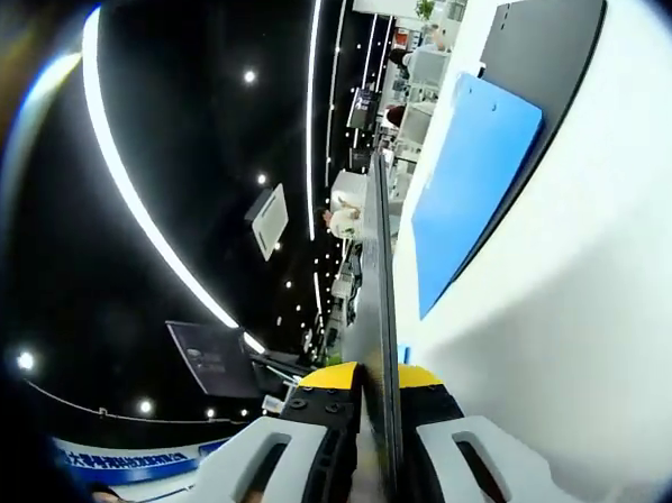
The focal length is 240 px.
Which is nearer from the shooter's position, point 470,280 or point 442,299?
point 470,280

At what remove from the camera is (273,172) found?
3.74 metres

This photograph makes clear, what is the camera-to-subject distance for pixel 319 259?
6.16 metres

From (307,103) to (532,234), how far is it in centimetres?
461.5

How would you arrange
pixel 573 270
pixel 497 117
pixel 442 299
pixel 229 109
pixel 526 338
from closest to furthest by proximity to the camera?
1. pixel 573 270
2. pixel 526 338
3. pixel 497 117
4. pixel 442 299
5. pixel 229 109

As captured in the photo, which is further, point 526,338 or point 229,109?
point 229,109

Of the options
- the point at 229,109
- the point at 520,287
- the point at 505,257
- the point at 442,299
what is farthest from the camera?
the point at 229,109

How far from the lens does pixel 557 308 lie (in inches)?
3.33

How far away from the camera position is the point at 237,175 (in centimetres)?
297.6

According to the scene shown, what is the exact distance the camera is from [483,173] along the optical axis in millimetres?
229

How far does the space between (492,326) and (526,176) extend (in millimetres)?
125

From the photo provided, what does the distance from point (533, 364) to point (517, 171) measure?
156 mm

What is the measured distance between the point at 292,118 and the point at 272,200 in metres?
1.52

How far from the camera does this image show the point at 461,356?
0.18m

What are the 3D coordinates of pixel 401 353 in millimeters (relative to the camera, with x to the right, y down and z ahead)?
(115, 185, 391)

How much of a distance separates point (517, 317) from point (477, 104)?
302 millimetres

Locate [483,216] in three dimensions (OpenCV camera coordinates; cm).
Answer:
(15.1, -3.8, 21.0)

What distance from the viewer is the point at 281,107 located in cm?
326.7

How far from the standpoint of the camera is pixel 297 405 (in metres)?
0.07

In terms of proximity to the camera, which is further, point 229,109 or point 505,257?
point 229,109

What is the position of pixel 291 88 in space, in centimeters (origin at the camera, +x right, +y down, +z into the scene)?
(-83.8, -271.1, 326.0)

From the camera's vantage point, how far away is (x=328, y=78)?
4.29 metres
